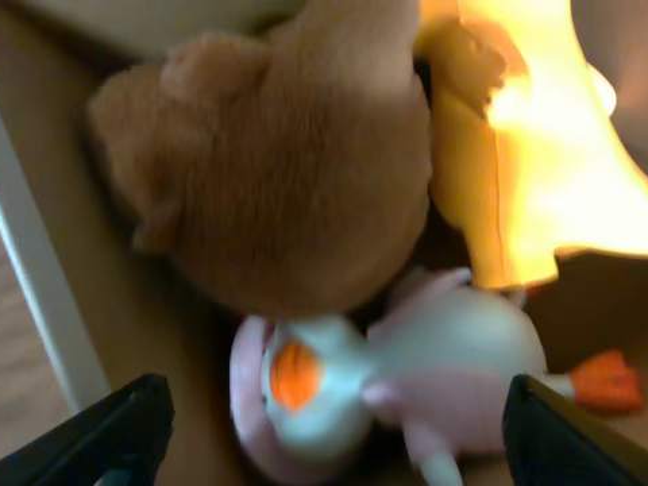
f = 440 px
Query: please estimate depth for the fuzzy brown plush toy @ 274,162
Result: Maybe 11.2 cm.
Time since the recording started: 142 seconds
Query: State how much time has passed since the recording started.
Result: 142 seconds
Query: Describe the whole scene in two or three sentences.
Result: A close, slightly blurry view looks down into a box holding several toys. A fuzzy brown plush lies at the upper left, beside a smooth yellow-orange toy lit by a bright glow, and a pale white and pink figure with orange parts lies below them. Two dark gripper tips reach in from the bottom corners.
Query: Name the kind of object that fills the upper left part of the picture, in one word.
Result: Plush
Query: Point 103,450 is how far from the camera?
Result: Somewhere near 7.0 cm.
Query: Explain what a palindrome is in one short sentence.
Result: A palindrome is a word or phrase that reads the same forwards and backwards.
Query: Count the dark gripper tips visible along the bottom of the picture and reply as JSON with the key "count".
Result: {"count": 2}
